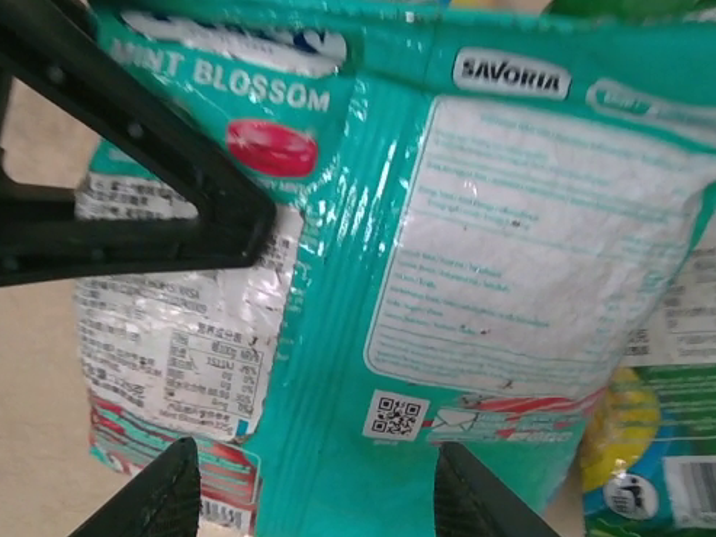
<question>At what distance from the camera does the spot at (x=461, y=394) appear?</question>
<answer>0.123 m, roughly.</answer>
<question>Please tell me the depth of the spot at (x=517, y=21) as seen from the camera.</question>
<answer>About 0.097 m.</answer>
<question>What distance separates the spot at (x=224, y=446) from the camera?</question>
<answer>Estimated at 0.134 m.</answer>
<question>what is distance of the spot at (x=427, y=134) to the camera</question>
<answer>Its depth is about 0.106 m.</answer>
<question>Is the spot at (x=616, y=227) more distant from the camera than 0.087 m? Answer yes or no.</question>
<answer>Yes.</answer>
